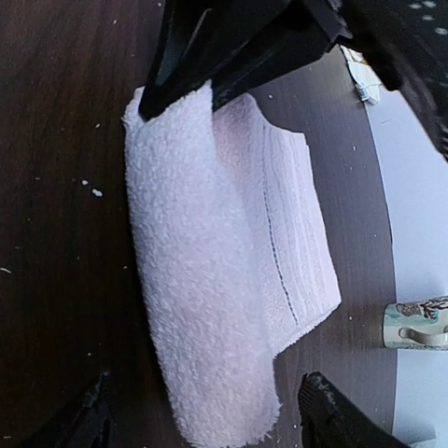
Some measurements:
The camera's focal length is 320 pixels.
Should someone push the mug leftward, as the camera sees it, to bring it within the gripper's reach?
yes
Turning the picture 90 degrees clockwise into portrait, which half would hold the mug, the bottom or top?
bottom
